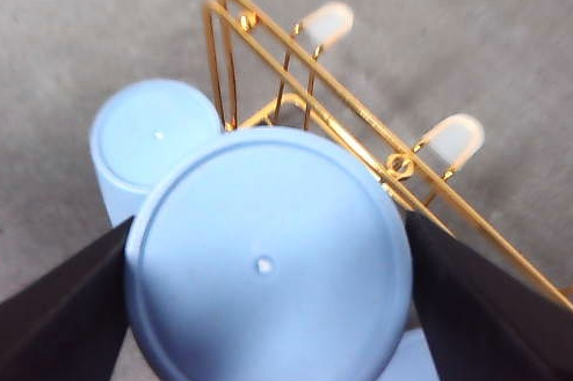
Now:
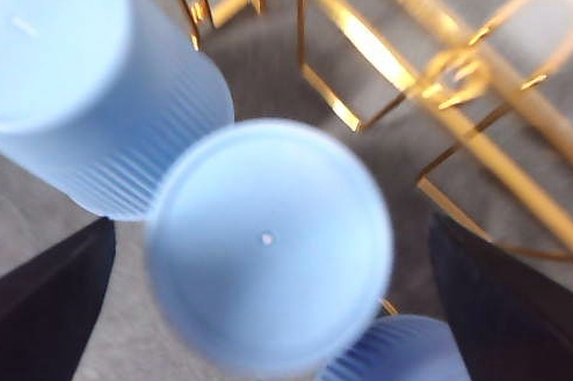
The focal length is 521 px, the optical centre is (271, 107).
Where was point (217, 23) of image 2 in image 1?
hidden
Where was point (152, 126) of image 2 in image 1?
hidden
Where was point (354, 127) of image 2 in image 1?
hidden
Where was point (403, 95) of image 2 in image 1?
hidden
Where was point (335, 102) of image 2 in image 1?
hidden
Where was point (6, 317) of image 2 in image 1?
on the gripper
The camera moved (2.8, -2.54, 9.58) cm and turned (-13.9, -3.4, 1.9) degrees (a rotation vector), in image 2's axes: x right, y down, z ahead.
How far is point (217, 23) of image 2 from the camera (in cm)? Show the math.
Match in image 1: hidden, so can't triangulate
Depth ≈ 28.5 cm
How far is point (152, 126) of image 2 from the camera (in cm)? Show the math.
Match in image 1: hidden, so can't triangulate
Depth ≈ 15.2 cm
